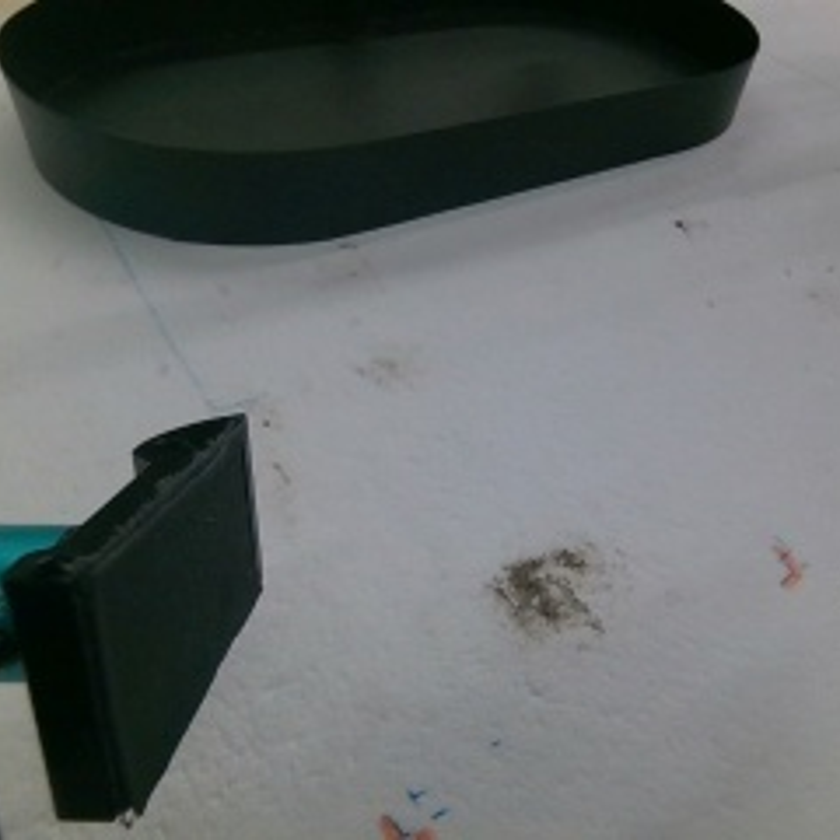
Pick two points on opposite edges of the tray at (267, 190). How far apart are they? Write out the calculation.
Physical span ≈ 25.3 cm
Edge pixels: (22, 122), (729, 122)
Apparent span = 729 - 22 = 707 px
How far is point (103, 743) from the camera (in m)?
0.064
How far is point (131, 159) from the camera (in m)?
0.208
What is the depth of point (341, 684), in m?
0.140
